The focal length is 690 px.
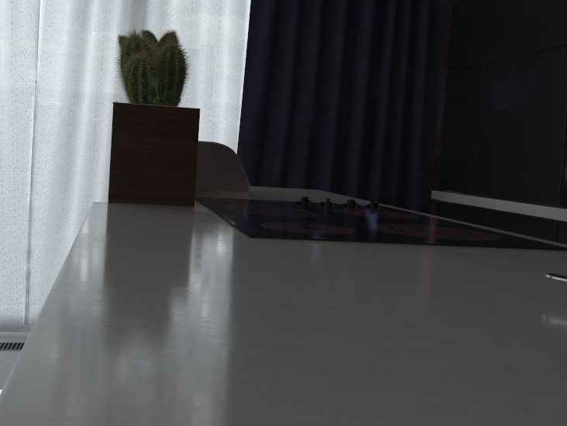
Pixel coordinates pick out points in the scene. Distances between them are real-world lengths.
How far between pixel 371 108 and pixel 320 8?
0.54m

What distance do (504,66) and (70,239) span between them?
79.1 inches

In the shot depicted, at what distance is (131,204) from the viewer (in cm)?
137

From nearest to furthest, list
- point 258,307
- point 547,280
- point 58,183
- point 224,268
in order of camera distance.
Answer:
point 258,307 < point 224,268 < point 547,280 < point 58,183

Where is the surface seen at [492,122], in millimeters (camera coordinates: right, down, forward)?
(861, -376, 2880)

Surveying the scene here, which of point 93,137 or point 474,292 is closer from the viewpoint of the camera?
point 474,292

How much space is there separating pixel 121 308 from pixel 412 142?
2.99 meters

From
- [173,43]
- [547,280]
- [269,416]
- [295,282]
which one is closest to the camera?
[269,416]

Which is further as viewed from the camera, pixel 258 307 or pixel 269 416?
pixel 258 307

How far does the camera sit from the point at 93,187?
3071 mm

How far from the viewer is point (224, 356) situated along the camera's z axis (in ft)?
1.30

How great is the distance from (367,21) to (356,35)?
9cm

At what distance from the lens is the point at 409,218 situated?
1.45 metres

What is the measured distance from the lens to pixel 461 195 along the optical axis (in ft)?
10.0

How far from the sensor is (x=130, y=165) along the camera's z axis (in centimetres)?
139

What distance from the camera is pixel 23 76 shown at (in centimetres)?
296

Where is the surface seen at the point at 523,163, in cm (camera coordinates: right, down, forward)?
(91, -19, 265)

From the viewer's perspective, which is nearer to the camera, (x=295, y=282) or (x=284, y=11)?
(x=295, y=282)

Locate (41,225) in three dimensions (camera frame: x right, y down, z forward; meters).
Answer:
(-1.09, 0.06, 3.05)

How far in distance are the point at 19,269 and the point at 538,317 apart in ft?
9.30

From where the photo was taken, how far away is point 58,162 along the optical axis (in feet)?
9.93

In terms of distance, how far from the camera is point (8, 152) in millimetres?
2989

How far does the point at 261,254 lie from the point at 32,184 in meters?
2.46
